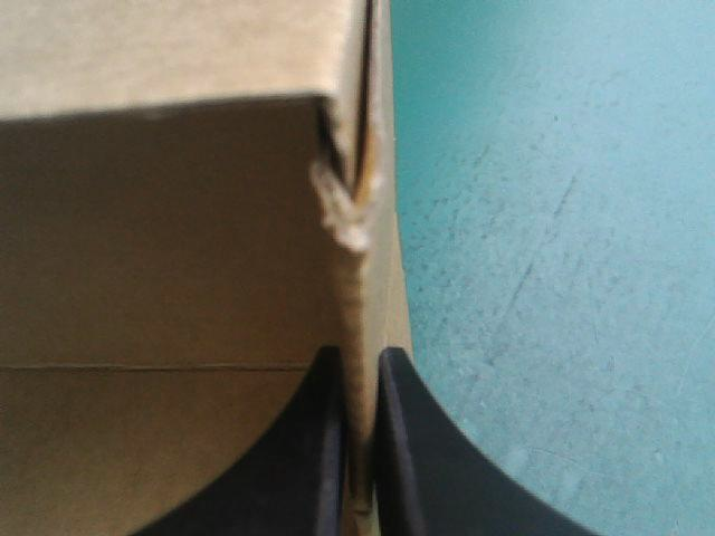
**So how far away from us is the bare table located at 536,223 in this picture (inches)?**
10.4

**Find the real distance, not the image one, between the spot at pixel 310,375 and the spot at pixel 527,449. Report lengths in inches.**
5.9

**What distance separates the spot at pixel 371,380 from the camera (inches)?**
3.8

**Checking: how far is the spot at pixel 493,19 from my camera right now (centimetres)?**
32.5

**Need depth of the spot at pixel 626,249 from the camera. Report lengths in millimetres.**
252

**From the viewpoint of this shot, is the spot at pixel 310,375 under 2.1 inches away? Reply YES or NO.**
NO

